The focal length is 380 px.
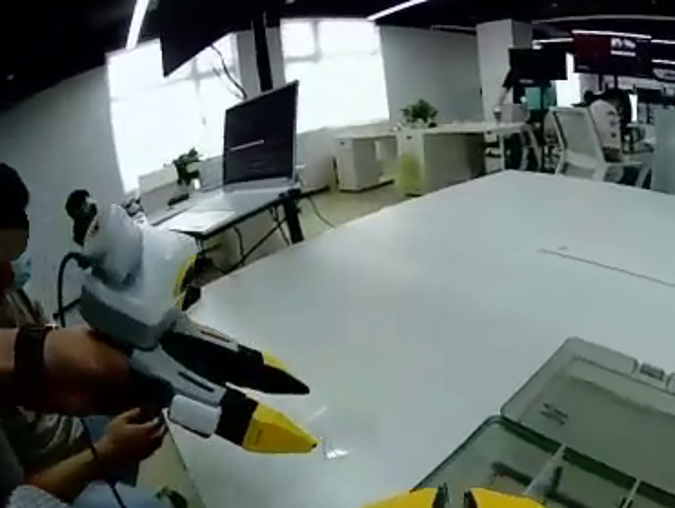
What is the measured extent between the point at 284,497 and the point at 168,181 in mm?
2578

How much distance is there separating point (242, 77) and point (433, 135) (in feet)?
8.020

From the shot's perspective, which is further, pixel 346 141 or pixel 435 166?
pixel 346 141

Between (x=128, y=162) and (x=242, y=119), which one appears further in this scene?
(x=128, y=162)

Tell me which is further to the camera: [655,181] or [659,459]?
[655,181]

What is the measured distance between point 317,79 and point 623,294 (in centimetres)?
518.2

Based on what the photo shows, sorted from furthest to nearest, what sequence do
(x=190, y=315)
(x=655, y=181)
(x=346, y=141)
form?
(x=346, y=141) > (x=655, y=181) > (x=190, y=315)

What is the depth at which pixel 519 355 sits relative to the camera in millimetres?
336

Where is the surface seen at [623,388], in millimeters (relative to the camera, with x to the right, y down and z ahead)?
(214, 98, 220)

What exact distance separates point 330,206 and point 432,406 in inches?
164.56

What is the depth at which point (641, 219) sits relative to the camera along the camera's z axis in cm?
62.2

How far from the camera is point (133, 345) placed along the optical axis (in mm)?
212

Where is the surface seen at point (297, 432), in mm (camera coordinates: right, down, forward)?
(-30, 112, 230)

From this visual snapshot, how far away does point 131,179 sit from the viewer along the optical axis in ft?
12.888

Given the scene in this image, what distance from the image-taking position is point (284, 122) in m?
0.849

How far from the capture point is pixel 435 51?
5.642 metres

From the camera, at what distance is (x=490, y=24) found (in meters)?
5.328

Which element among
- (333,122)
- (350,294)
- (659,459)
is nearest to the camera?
(659,459)

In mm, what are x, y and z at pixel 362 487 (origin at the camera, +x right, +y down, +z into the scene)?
(11, 167, 244)

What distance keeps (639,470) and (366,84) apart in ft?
18.752

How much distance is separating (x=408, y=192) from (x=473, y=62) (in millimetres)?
3580

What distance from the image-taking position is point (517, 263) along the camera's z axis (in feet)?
1.731

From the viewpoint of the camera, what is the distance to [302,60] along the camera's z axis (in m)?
4.772
